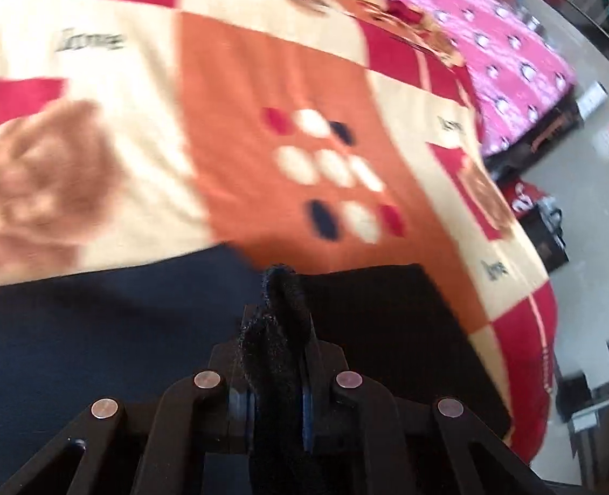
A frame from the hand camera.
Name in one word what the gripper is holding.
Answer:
Fabric
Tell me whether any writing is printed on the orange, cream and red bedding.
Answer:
Yes, there is printed writing.
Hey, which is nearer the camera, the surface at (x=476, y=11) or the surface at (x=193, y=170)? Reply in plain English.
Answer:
When the surface at (x=476, y=11) and the surface at (x=193, y=170) are compared by distance to the camera, the closer is the surface at (x=193, y=170).
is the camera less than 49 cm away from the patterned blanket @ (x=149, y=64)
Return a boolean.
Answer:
true
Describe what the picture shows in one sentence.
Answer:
A black gripper pinches a fold of dark cloth lying on a colorful patterned bedspread, with a pale floor and some clutter visible off to the right.
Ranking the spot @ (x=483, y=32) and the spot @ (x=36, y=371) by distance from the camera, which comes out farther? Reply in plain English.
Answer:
Of the spot @ (x=483, y=32) and the spot @ (x=36, y=371), the one with the larger depth is the spot @ (x=483, y=32).
